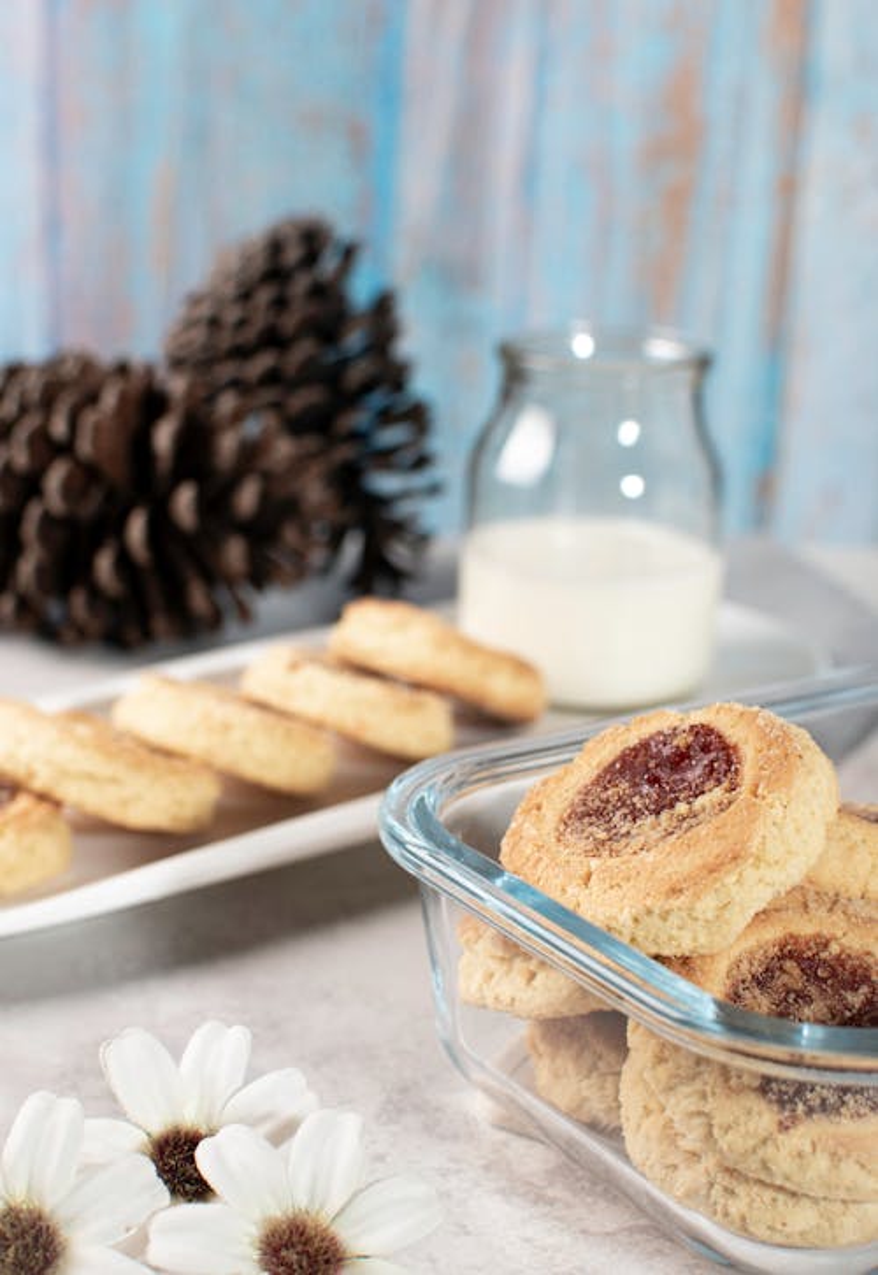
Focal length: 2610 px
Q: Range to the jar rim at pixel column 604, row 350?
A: 66.1 cm
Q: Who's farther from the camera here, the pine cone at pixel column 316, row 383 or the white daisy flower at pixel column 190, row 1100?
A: the pine cone
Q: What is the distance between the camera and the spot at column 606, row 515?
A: 64.7 cm
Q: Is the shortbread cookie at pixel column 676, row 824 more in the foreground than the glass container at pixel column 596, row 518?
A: yep
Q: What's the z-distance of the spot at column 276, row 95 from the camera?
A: 97.9 cm
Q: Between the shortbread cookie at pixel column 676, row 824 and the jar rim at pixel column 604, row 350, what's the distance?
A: 24.2 cm
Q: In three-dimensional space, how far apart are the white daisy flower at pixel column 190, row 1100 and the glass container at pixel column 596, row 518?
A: 23.8 cm
